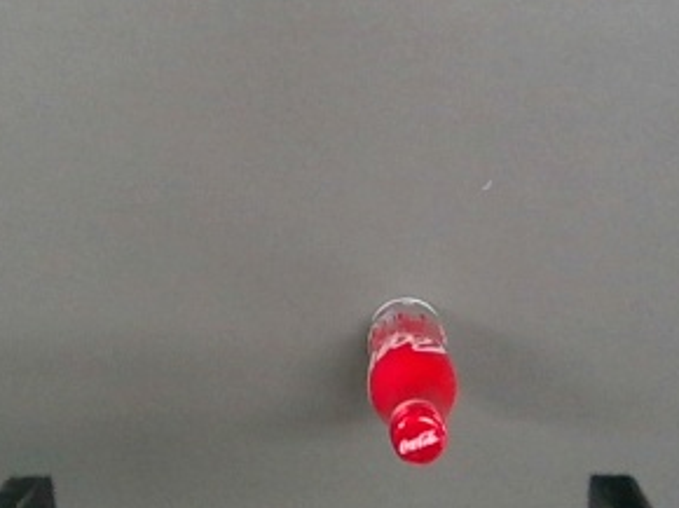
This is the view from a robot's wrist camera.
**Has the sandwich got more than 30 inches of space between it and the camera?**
no sandwich in this image

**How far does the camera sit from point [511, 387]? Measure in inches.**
25.8

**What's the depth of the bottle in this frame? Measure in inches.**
22.0

